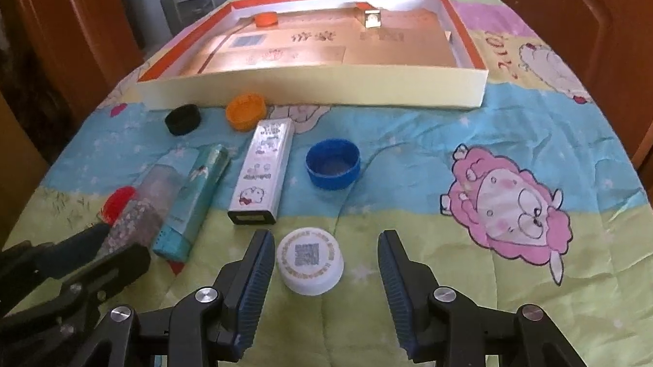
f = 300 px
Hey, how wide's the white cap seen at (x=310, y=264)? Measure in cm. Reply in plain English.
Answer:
From the image, the width of the white cap seen at (x=310, y=264) is estimated at 2.8 cm.
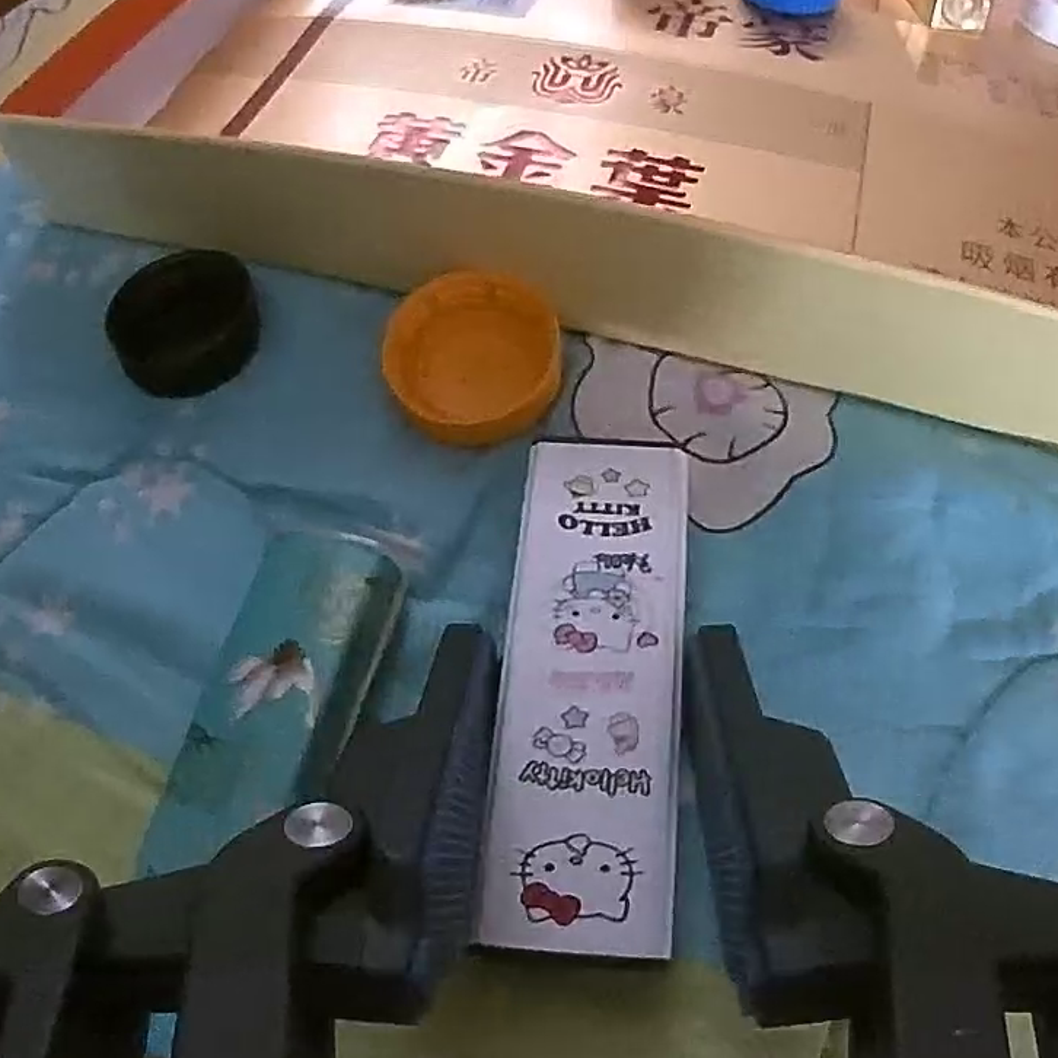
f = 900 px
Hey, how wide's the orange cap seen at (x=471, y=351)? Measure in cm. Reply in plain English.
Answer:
From the image, the width of the orange cap seen at (x=471, y=351) is estimated at 3.1 cm.
